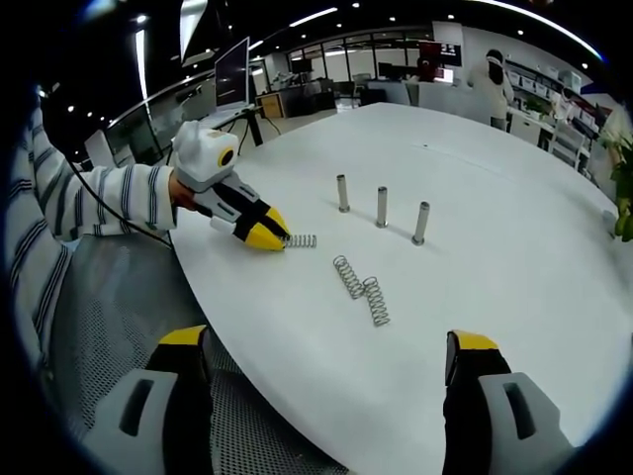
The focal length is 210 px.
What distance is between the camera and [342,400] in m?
0.142

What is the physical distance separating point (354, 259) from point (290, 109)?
16.044 ft

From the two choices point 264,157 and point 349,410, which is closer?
point 349,410

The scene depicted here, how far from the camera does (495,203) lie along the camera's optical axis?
282 millimetres

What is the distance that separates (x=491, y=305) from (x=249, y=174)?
53.7 cm

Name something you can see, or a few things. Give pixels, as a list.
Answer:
- mesh chair seat (110, 298)

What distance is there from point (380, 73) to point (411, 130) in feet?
15.389

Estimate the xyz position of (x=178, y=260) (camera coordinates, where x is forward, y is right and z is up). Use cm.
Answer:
(30.9, -26.0, -3.4)

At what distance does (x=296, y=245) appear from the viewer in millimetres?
281

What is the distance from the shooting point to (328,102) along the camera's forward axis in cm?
401.8

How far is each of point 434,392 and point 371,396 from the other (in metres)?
0.057

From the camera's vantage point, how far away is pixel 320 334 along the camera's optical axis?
0.625 feet

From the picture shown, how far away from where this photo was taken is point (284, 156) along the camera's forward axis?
522 mm

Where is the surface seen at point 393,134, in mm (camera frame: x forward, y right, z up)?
(555, 209, 327)

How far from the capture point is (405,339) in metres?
0.172

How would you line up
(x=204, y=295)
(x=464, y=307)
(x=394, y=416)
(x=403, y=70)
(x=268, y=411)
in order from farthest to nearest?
(x=403, y=70), (x=204, y=295), (x=464, y=307), (x=268, y=411), (x=394, y=416)

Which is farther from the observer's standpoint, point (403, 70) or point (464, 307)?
point (403, 70)

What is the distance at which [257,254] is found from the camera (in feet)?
0.917
